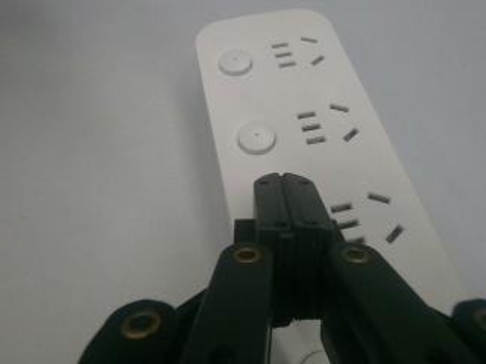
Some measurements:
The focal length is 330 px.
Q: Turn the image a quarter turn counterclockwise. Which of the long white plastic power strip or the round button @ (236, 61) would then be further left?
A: The round button.
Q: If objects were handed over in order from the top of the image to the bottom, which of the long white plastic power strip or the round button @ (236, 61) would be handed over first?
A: The round button.
